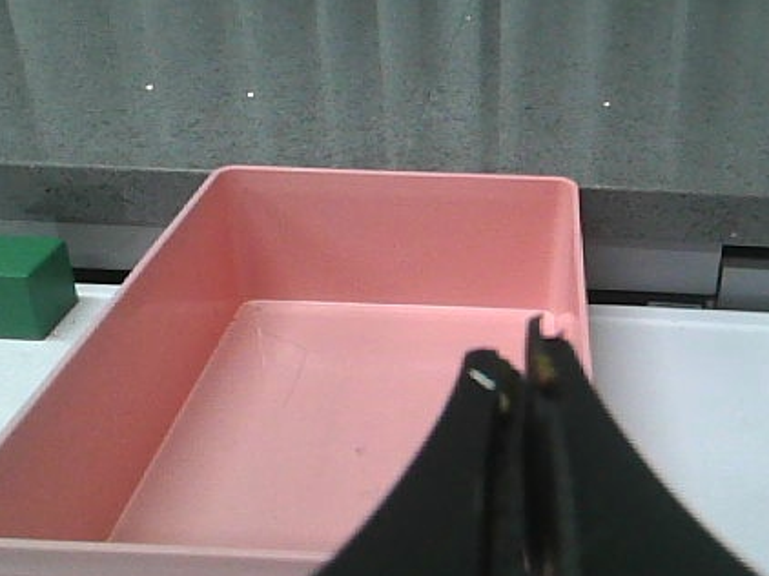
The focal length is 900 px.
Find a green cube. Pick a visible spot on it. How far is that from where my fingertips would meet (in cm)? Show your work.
Where the fingertips would meet: pixel (527, 414), depth ≈ 11.7 cm
Green cube: pixel (19, 290), depth ≈ 57.1 cm
Ahead = object depth − fingertip depth = 57.1 − 11.7 = 45.4 cm
Right of the fingertips ≈ -30.9 cm
Down from the fingertips ≈ 4.5 cm
Total distance = √(ahead² + right² + down²) = √(45.4² + (-30.9)² + 4.5²) = 55.1 cm
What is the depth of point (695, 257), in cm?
63.6
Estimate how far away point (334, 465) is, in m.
0.48
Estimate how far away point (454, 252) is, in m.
0.61
